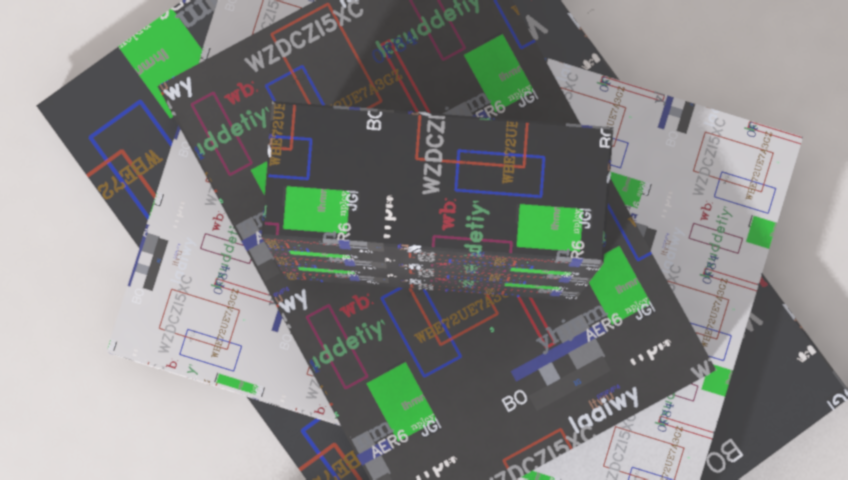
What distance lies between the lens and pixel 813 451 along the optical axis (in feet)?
3.603

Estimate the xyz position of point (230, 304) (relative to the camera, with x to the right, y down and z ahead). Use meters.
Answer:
(-0.065, 0.022, 1.064)

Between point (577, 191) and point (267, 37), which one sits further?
point (267, 37)

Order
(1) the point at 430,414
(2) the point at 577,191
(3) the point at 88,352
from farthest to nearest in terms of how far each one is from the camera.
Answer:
(3) the point at 88,352
(1) the point at 430,414
(2) the point at 577,191

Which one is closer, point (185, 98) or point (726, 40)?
point (185, 98)

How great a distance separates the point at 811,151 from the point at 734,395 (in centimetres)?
9.2

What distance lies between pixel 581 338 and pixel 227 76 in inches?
5.73

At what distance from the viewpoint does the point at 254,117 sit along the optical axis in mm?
1042

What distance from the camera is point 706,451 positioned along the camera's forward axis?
106.0 centimetres

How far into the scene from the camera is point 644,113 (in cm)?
106.9

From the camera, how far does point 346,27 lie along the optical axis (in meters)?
1.044

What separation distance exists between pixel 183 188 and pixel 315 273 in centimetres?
8.7

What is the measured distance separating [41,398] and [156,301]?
6.6 centimetres

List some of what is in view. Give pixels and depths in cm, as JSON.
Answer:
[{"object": "box", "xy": [436, 200], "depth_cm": 87.0}]

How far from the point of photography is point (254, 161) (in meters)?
1.040

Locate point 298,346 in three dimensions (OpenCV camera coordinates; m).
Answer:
(-0.041, 0.035, 1.036)

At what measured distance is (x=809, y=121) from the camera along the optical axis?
3.635 ft

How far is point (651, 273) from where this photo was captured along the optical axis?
1.038 meters
